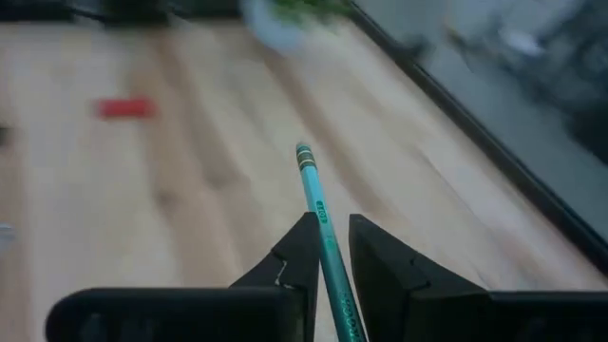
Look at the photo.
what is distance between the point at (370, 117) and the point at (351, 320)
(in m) 0.350 meters
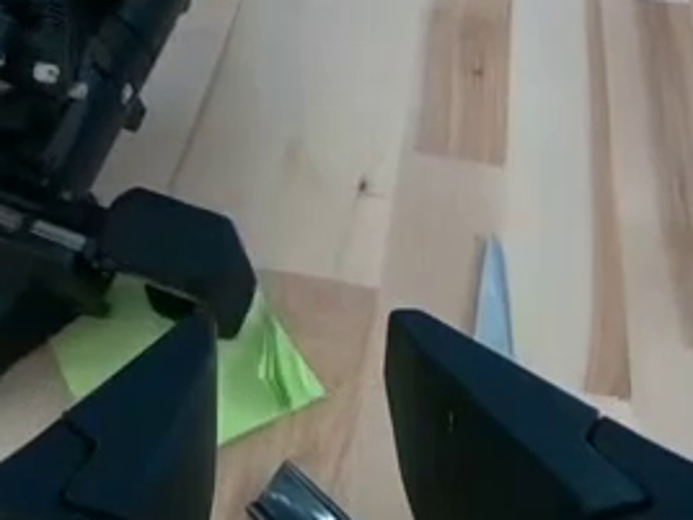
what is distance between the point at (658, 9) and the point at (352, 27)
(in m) 0.158 meters
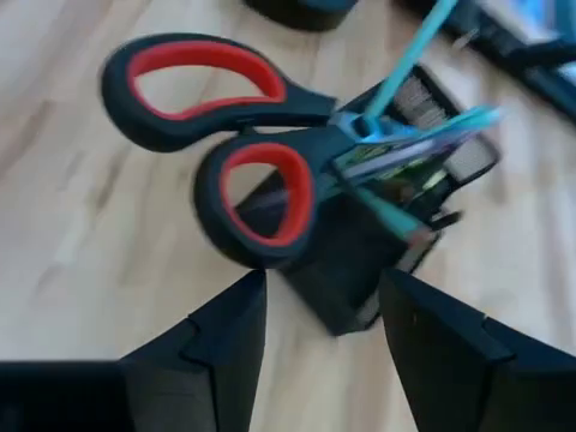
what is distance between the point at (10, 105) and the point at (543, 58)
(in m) 0.545 meters
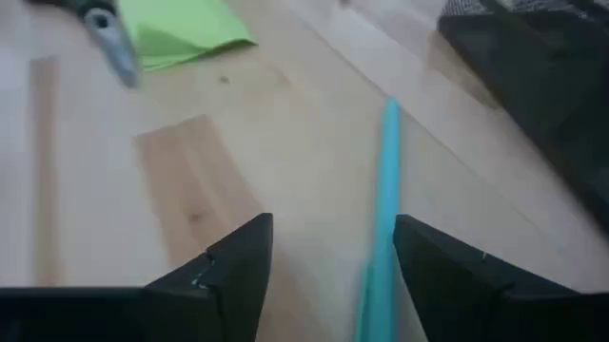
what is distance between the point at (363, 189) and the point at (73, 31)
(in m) 0.232 meters
